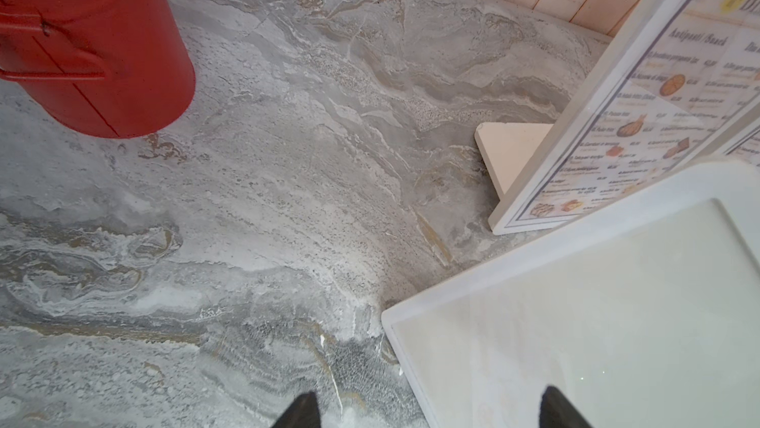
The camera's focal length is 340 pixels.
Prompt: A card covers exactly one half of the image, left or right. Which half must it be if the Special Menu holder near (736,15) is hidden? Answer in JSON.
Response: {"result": "right"}

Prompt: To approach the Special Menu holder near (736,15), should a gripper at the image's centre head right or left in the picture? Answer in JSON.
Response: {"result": "right"}

